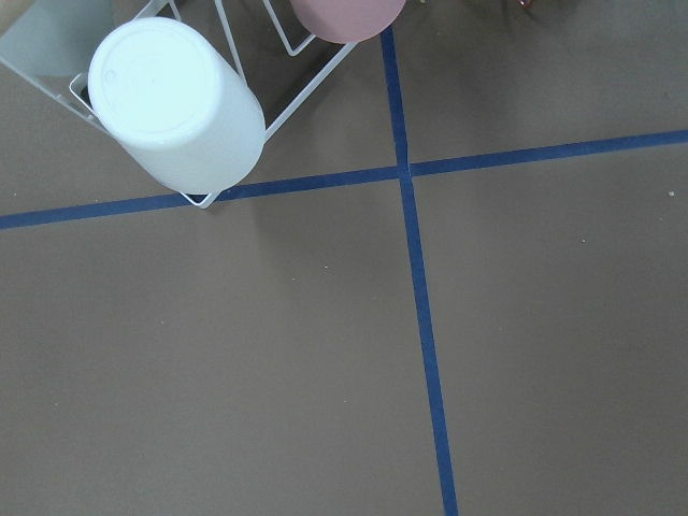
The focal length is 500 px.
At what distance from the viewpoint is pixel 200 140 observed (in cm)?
22.3

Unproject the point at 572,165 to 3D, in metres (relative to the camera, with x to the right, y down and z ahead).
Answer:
(0.171, -0.072, 0.376)

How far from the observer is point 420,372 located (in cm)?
37.1

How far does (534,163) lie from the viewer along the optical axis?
0.38m

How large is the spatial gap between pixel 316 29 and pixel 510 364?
26.9 cm

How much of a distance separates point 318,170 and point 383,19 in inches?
4.44

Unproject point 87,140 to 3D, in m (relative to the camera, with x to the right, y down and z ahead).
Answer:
(-0.193, -0.091, 0.375)

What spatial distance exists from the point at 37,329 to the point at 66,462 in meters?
0.10

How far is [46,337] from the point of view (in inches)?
14.57

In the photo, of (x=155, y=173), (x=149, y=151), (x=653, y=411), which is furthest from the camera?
(x=653, y=411)

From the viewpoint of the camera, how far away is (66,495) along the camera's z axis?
36.6 cm

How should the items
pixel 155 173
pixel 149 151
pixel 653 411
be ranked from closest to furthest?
pixel 149 151 < pixel 155 173 < pixel 653 411

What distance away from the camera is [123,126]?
8.35 inches

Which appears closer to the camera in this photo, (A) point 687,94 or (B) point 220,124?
(B) point 220,124

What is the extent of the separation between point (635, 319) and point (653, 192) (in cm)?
9.6

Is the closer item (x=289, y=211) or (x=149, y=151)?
(x=149, y=151)

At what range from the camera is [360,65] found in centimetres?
37.8

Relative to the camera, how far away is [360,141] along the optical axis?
0.38m

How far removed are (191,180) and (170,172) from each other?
1.4 cm

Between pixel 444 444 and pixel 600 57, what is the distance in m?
0.32

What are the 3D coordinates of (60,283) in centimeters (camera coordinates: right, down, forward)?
(-21.1, 1.7, 37.1)

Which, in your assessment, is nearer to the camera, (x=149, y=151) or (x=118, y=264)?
(x=149, y=151)

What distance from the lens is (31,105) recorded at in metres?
0.38
